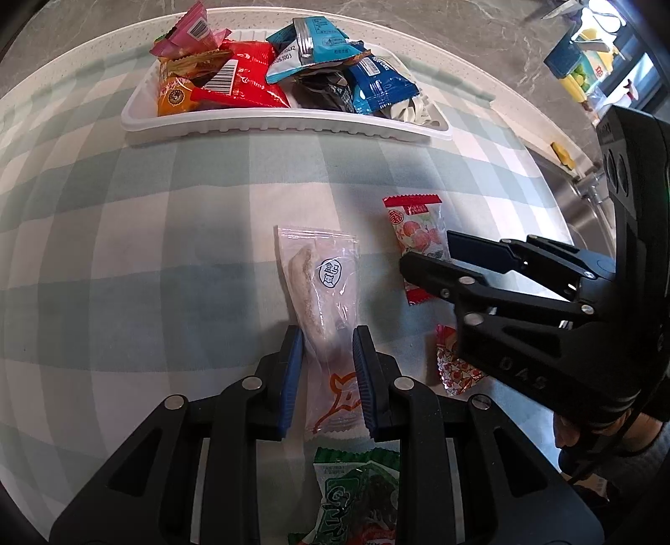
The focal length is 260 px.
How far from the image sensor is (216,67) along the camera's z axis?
0.140 metres

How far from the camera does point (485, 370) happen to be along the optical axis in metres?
0.080

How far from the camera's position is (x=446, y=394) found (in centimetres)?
13.6

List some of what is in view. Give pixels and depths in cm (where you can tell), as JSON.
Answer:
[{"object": "green packet", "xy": [356, 494], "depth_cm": 9.1}, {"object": "white tray", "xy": [268, 124], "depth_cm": 16.4}, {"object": "clear packet", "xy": [322, 289]}, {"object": "fruit packet", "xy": [416, 226], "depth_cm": 15.7}]

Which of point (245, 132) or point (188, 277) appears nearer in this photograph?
point (188, 277)

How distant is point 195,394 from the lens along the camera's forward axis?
0.105 meters

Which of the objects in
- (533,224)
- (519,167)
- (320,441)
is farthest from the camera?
(519,167)

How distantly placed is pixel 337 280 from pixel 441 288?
0.057 m

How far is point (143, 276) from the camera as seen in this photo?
117 millimetres

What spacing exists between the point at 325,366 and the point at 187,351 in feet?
0.231

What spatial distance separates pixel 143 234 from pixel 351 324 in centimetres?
13.1

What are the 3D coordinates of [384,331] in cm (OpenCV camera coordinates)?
(3.2, 3.4, 14.2)

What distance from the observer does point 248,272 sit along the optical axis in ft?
0.439

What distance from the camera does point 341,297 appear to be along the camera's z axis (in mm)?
142

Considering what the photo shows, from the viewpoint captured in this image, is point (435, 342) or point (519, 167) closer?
point (435, 342)

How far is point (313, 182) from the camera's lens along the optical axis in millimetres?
165

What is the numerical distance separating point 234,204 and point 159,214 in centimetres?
4.9

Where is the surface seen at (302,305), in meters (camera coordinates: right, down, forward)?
(-0.013, 0.018, 0.135)
